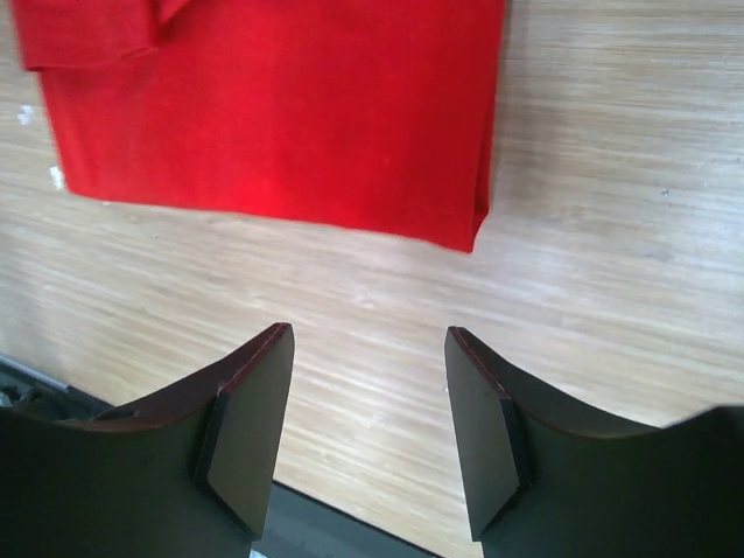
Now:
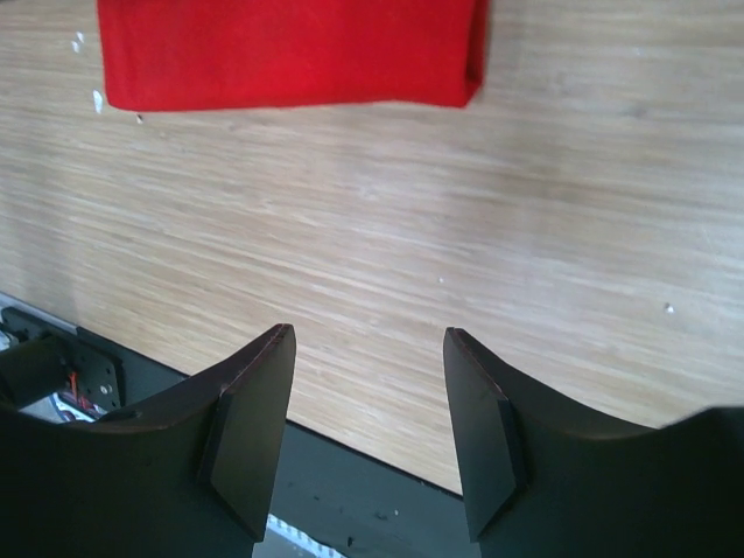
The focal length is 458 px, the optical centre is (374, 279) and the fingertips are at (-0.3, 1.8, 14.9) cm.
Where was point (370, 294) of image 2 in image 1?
[372, 394]
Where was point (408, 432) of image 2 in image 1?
[419, 515]
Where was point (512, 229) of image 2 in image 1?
[523, 351]
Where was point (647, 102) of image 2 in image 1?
[675, 247]
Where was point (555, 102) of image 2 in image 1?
[571, 235]
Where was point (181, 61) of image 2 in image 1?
[144, 158]
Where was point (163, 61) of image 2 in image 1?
[124, 157]
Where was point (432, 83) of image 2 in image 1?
[431, 224]
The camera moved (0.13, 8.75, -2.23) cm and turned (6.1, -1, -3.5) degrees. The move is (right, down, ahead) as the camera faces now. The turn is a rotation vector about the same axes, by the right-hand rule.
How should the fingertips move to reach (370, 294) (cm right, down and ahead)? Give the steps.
Same point in image 1: (372, 394)
Lens distortion: small
With the camera's turn undone = (372, 394) rotated by (-6.1, 1, 3.5) degrees = (371, 447)
Disparity in y = 447 - 294 = 153 px
Pixels from centre = 447 - 279 = 168 px
Depth = (focal length * move down - pixels from centre * move ahead) / disparity = (458 * 8.75 - 168 * (-2.23)) / 153 = (4007.5 - (-374.64)) / 153 = 4382.14 / 153 = 28.6 cm
Right of the camera = (x - centre x) * depth / focal length = (370 - 374) * 28.6 / 458 = -0.2 cm
Down from the camera = (y - centre y) * depth / focal length = (294 - 279) * 28.6 / 458 = 0.9 cm
Offset = (right, down, depth) - fingertips = (-0.2, 0.9, 28.6) - (-0.3, 1.8, 14.9) = (0.1, -0.9, 13.7) cm
Between the fingers? no
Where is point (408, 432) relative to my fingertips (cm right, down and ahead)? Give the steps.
Same point in image 1: (419, 515)
Lens distortion: small
With the camera's turn undone = (419, 515) rotated by (-6.1, 1, 3.5) degrees = (413, 584)
Disparity in y = 584 - 432 = 152 px
Pixels from centre = 584 - 279 = 305 px
Depth = (focal length * move down - pixels from centre * move ahead) / disparity = (458 * 8.75 - 305 * (-2.23)) / 152 = (4007.5 - (-680.15)) / 152 = 4687.65 / 152 = 30.8 cm
Right of the camera = (x - centre x) * depth / focal length = (408 - 374) * 30.8 / 458 = 2.3 cm
Down from the camera = (y - centre y) * depth / focal length = (432 - 279) * 30.8 / 458 = 10.3 cm
Offset = (right, down, depth) - fingertips = (2.3, 10.3, 30.8) - (-0.3, 1.8, 14.9) = (2.6, 8.5, 15.9) cm
Between the fingers? no
